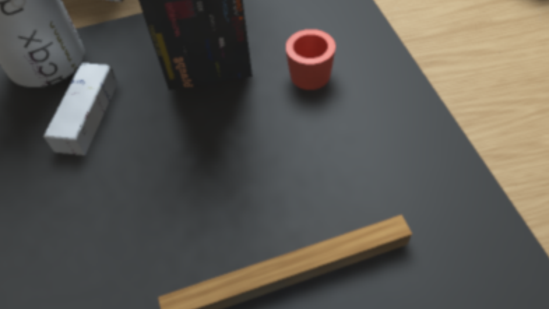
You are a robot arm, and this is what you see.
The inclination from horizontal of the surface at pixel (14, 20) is 90 degrees.
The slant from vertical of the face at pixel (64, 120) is 90 degrees.
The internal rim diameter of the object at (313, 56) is 2.2 cm.
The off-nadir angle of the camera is 36 degrees.
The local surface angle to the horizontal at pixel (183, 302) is 1 degree.
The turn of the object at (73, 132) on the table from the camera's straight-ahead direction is 14 degrees.
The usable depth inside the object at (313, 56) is 2.1 cm.
